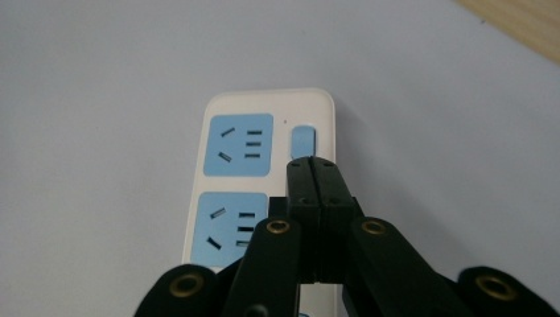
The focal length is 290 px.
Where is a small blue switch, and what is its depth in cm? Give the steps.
Location: (304, 131)
Edge pixels: (292, 142), (315, 142)
Size in the image = 315 - 292 = 23 px
Actual size ≈ 1.1 cm
Depth = focal length * actual size / size in the image = 290 * 1.1 / 23 = 13.9 cm
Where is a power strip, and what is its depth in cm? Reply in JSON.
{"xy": [268, 127], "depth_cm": 14.7}
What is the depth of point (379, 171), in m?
0.159
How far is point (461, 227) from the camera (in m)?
0.142
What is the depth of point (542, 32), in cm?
19.1
